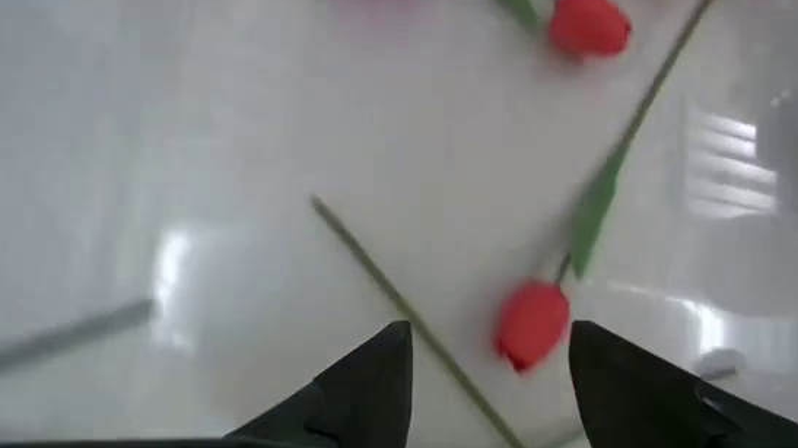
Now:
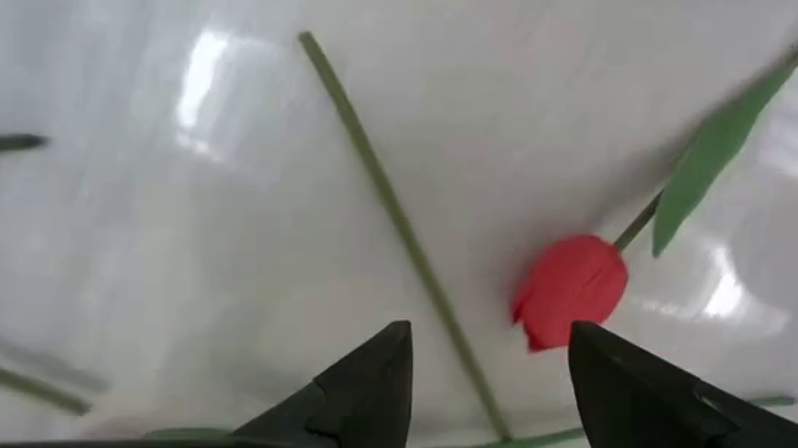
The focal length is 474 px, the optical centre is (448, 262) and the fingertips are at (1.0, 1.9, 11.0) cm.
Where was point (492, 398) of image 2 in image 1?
[502, 423]
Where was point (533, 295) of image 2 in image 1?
[508, 329]
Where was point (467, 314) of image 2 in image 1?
[464, 358]
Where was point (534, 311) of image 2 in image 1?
[512, 341]
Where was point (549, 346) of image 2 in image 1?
[530, 361]
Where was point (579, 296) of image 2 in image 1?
[539, 320]
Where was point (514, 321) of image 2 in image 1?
[500, 355]
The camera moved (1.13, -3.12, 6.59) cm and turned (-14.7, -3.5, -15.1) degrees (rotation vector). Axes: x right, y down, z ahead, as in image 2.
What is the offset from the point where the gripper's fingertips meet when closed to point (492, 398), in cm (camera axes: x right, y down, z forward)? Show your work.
Match in image 1: (502, 423)
Lens distortion: small
Without the rotation = (502, 423) rotated by (14.7, 3.5, 15.1) degrees = (501, 309)
Disparity in y = 309 - 398 = -89 px
Pixels from centre = 309 - 262 = 47 px
Depth = (focal length * move down - pixels from centre * move ahead) / disparity = (474 * (-3.12) - 47 * 6.59) / (-89) = (-1478.88 - 309.73) / (-89) = -1788.61 / (-89) = 20.1 cm
Right of the camera = (x - centre x) * depth / focal length = (492 - 448) * 20.1 / 474 = 1.9 cm
Down from the camera = (y - centre y) * depth / focal length = (398 - 262) * 20.1 / 474 = 5.8 cm
Offset = (right, down, depth) - fingertips = (1.9, 5.8, 20.1) - (1.0, 1.9, 11.0) = (0.9, 3.9, 9.1) cm
Would the fingertips close on that exact spot? no
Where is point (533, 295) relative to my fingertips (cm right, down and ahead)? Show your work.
Match in image 1: (508, 329)
Lens distortion: small
Without the rotation = (508, 329) rotated by (14.7, 3.5, 15.1) degrees = (533, 225)
Disparity in y = 225 - 295 = -70 px
Pixels from centre = 225 - 262 = -37 px
Depth = (focal length * move down - pixels from centre * move ahead) / disparity = (474 * (-3.12) - (-37) * 6.59) / (-70) = (-1478.88 - (-243.83)) / (-70) = -1235.05 / (-70) = 17.6 cm
Right of the camera = (x - centre x) * depth / focal length = (533 - 448) * 17.6 / 474 = 3.2 cm
Down from the camera = (y - centre y) * depth / focal length = (295 - 262) * 17.6 / 474 = 1.2 cm
Offset = (right, down, depth) - fingertips = (3.2, 1.2, 17.6) - (1.0, 1.9, 11.0) = (2.2, -0.7, 6.6) cm
Would the fingertips close on that exact spot? no
